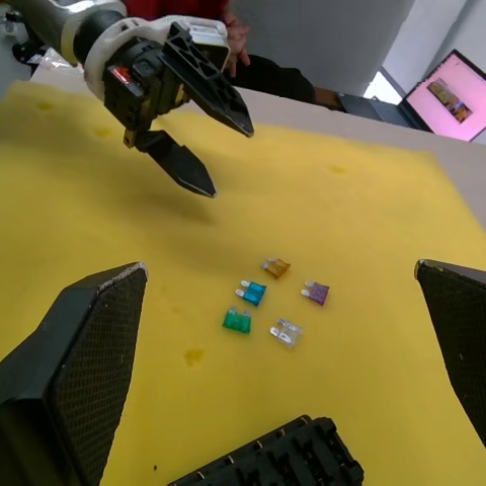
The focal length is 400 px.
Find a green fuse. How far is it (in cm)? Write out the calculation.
Position in the image: (237, 321)
Edges: (225, 316), (250, 323)
Apparent span = sqrt((250 - 225)**2 + (323 - 316)**2) = 26 px
Real span ~ 1.7 cm
Distance from the camera = focal length * real span / apparent span = 400 * 1.7 / 26 = 26.2 cm
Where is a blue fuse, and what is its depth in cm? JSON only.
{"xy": [252, 294], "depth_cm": 28.1}
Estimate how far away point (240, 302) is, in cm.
27.9
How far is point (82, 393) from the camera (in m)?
0.07
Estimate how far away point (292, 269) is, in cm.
31.4
